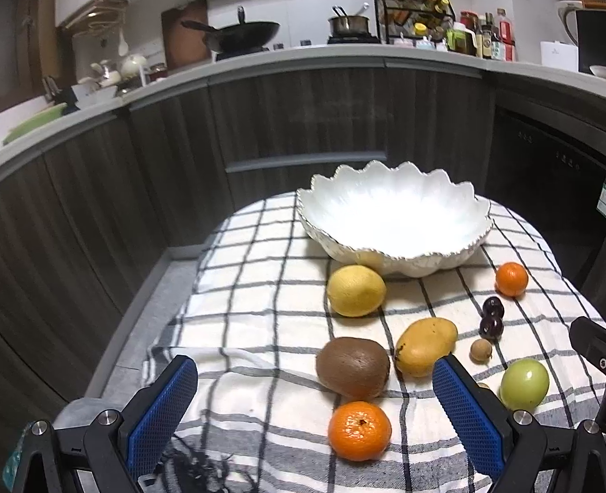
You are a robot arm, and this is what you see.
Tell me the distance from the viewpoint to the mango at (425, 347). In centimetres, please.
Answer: ~21.9 centimetres
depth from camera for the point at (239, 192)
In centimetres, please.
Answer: ~108.0 centimetres
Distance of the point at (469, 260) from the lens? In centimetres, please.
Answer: ~35.9 centimetres
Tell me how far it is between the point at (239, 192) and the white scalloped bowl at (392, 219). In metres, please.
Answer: ~0.752 metres
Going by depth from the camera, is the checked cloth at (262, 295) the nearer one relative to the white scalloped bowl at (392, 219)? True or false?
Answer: true
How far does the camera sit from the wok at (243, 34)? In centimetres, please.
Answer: ~87.6 centimetres
